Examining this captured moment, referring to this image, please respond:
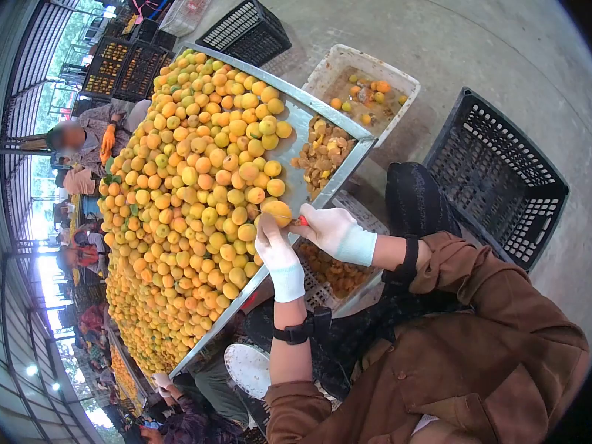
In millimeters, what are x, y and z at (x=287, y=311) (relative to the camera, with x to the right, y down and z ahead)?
(-12, 147, 350)

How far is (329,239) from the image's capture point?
35.3cm

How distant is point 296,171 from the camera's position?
537 mm

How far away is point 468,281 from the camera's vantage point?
0.277 m

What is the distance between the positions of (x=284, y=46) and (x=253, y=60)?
0.644 feet

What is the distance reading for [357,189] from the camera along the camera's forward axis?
0.864 metres

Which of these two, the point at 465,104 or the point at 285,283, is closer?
the point at 285,283

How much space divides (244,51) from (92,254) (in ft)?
6.036

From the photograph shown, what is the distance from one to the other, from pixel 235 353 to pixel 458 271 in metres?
0.912

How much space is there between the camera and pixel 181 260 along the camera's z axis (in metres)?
0.626

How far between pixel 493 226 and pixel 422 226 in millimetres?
546

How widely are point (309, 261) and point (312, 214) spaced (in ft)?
1.967

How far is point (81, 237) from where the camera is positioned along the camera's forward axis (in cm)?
119.0

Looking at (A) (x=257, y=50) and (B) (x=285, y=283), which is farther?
(A) (x=257, y=50)

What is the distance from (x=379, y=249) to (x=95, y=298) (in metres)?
3.458

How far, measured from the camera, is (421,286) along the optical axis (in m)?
0.301

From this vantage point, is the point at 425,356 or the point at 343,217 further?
the point at 343,217

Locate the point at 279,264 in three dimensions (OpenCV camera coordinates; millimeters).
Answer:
(-25, 66, 344)

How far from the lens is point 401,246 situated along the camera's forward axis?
1.119 feet

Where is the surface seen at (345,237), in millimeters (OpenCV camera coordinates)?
(79, 25, 355)

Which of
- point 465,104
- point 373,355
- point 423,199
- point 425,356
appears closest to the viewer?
point 425,356

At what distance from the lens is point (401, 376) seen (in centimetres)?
24.1

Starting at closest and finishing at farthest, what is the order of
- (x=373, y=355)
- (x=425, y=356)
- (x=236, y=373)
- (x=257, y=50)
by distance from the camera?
(x=425, y=356) < (x=373, y=355) < (x=236, y=373) < (x=257, y=50)
